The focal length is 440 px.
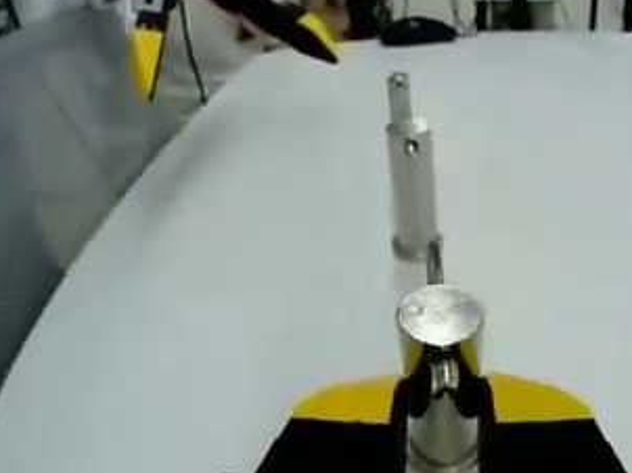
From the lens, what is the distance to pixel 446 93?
39.0cm

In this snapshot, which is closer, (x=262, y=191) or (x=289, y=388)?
(x=289, y=388)

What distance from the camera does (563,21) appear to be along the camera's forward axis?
1.64m

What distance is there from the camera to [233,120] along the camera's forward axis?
16.33 inches

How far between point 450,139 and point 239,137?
0.18 metres

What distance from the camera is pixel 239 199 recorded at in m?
0.29

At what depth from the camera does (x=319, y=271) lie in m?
0.21

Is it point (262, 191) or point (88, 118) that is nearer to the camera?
point (262, 191)

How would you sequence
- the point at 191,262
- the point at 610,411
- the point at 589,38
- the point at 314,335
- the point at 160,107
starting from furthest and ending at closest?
the point at 589,38, the point at 160,107, the point at 191,262, the point at 314,335, the point at 610,411

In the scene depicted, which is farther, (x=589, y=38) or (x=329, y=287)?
(x=589, y=38)

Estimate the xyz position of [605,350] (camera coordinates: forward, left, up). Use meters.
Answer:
(0.139, -0.106, -0.047)

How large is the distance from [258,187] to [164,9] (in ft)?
0.51

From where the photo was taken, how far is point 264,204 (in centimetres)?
27.7

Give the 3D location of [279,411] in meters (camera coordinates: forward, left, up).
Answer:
(0.155, 0.016, -0.064)

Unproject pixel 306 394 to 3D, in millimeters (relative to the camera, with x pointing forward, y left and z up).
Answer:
(159, 6, -58)

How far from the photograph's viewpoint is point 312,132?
357 millimetres

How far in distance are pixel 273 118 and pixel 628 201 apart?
0.31 meters

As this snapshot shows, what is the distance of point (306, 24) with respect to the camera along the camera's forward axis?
32.5cm

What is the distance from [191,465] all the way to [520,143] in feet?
0.92

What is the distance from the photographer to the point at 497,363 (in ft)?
0.49

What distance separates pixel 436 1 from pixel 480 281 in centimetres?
206.7

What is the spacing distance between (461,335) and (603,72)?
1.505 ft

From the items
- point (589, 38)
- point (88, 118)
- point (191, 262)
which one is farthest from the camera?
point (589, 38)
